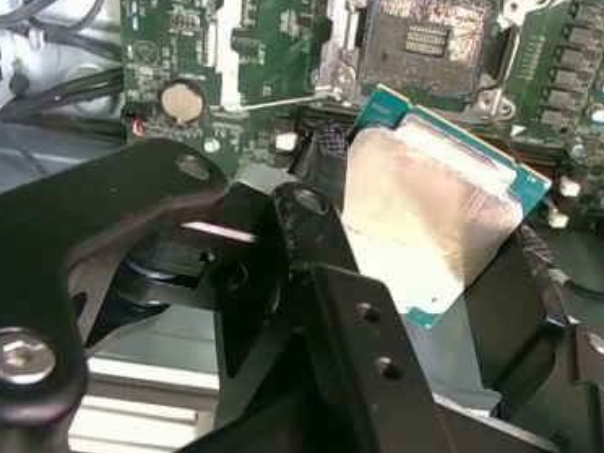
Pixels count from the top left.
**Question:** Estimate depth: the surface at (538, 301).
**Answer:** 12.5cm

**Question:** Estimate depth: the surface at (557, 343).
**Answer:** 11.4cm

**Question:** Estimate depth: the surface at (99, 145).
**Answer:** 36.7cm

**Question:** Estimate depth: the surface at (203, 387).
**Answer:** 23.2cm

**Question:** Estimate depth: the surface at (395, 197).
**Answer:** 13.9cm

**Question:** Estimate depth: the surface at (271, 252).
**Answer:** 10.6cm

